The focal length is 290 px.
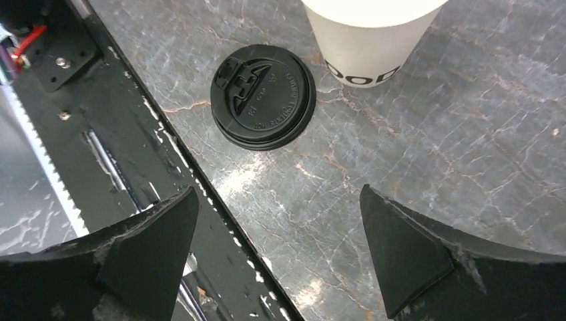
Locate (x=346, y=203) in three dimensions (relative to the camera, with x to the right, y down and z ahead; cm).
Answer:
(5.0, 3.3, 22.3)

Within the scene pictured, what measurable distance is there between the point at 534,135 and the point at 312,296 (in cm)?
19.8

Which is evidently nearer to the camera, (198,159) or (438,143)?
(438,143)

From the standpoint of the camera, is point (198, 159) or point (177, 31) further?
point (177, 31)

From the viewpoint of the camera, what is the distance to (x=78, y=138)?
0.280 m

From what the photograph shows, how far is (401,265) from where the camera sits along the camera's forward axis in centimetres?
10.0

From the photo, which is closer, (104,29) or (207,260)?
(207,260)

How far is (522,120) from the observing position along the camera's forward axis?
204 mm

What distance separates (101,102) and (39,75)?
7.9 cm

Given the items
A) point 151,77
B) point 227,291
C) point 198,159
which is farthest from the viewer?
point 151,77

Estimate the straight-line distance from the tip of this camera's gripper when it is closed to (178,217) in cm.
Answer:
5.1

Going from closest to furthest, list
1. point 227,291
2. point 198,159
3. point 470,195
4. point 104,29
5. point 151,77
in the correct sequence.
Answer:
1. point 470,195
2. point 227,291
3. point 198,159
4. point 151,77
5. point 104,29

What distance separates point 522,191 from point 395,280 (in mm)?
159

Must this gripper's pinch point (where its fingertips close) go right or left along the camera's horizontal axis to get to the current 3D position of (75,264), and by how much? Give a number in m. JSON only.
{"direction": "left", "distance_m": 0.043}

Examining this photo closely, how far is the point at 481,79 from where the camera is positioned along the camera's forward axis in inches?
8.40

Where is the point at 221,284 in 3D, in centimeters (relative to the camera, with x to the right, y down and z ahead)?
(-4.9, 10.0, 23.5)

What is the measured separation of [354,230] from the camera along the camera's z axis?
21.9 centimetres

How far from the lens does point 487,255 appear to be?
0.210 feet

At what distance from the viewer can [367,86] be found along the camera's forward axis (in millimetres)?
226

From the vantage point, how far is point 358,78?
8.05 inches

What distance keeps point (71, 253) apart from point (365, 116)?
0.677ft

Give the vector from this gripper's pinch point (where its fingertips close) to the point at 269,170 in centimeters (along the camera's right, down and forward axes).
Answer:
(-0.9, -1.0, 9.0)

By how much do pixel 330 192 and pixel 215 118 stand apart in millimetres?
113

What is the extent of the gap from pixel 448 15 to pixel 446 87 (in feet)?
0.192

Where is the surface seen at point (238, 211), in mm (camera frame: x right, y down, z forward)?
(-36, 42, 240)

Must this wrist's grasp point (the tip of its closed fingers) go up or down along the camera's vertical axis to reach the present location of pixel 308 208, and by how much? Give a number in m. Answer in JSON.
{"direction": "down", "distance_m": 0.020}

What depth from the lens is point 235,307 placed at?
0.230 metres
